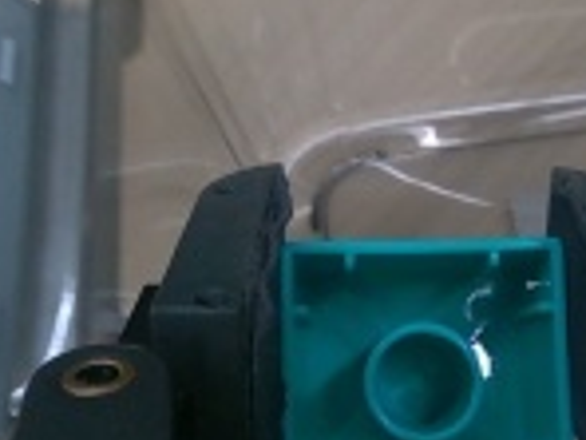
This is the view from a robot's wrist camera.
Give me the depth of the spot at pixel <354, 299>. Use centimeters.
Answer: About 9.7 centimeters.
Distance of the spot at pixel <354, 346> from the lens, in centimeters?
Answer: About 9.6 centimeters.
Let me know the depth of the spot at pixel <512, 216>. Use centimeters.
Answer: About 25.4 centimeters.
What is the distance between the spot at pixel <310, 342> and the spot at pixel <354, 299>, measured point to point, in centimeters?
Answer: About 0.7 centimeters.
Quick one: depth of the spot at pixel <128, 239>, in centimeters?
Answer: About 14.3 centimeters.
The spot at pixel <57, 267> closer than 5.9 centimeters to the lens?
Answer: No.
